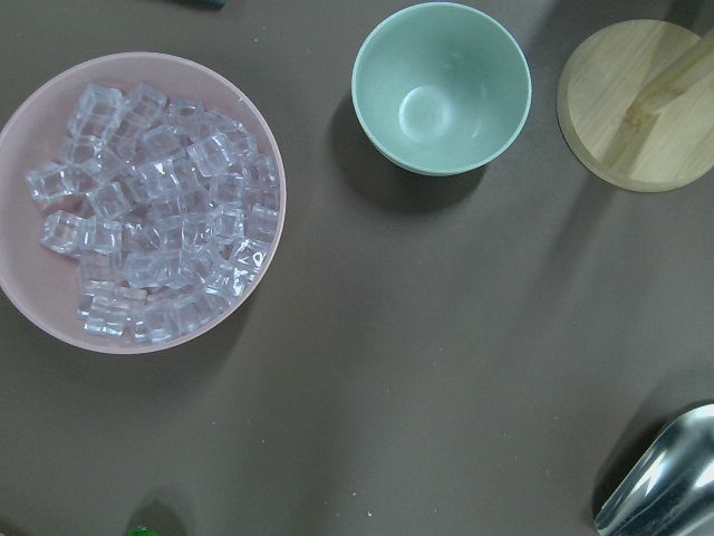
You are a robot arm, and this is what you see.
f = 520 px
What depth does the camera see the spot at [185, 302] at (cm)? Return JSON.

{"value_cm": 34.4}

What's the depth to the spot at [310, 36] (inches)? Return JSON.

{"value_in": 17.7}

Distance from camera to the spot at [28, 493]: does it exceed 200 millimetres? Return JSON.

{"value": true}

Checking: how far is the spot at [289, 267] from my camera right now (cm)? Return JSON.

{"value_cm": 42.5}

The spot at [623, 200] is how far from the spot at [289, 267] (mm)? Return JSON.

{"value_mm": 285}

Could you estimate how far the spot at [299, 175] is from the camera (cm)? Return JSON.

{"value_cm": 43.5}

